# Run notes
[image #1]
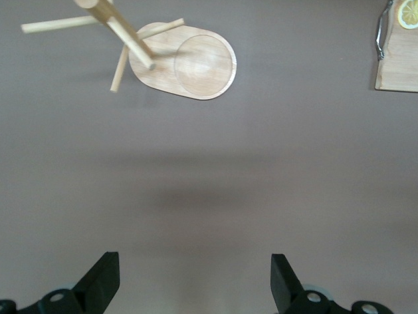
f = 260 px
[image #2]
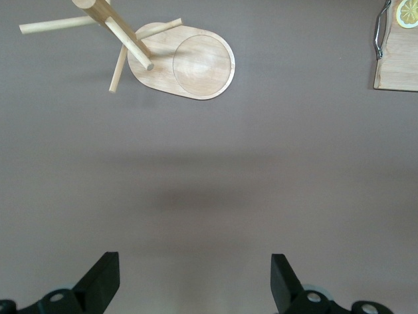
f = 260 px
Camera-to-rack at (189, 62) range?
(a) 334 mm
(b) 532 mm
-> (b) 532 mm
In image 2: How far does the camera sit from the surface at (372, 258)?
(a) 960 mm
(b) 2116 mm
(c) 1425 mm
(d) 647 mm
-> (d) 647 mm
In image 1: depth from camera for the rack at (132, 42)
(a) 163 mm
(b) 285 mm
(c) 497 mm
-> (b) 285 mm
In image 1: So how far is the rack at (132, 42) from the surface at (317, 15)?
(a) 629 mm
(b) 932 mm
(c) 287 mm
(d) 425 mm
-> (d) 425 mm
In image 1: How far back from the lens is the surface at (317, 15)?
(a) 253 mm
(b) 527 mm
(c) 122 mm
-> (b) 527 mm
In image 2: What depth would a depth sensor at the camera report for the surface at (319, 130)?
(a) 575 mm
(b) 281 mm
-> (a) 575 mm
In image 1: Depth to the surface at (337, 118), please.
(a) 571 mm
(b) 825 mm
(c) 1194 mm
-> (a) 571 mm
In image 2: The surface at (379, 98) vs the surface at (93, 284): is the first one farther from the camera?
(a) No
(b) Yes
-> (b) Yes
